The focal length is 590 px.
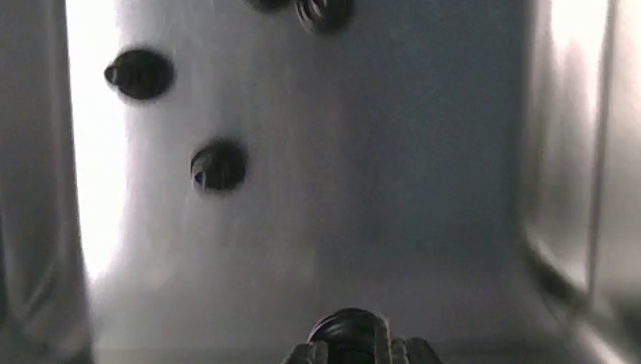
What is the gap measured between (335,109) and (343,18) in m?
0.026

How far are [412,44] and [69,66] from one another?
0.098 metres

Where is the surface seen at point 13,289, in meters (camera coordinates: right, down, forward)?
(-0.091, 0.032, 0.180)

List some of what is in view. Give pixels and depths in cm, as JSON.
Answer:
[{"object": "tin", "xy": [590, 105], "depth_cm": 17.6}]

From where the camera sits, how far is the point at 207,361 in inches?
7.39

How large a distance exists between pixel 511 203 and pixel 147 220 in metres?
0.111

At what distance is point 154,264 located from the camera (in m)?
0.181

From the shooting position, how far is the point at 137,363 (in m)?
0.186

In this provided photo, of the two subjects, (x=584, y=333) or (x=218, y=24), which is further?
(x=584, y=333)

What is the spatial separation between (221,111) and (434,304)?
0.089 meters

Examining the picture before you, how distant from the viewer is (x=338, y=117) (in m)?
0.174

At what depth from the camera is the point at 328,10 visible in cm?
16.3

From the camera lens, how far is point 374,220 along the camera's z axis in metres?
0.181

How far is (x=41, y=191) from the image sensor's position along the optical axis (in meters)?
0.175

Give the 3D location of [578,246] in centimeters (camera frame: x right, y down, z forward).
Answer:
(8.3, 2.1, 18.5)

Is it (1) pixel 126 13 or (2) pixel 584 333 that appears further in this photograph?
(2) pixel 584 333

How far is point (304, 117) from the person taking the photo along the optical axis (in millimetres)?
173
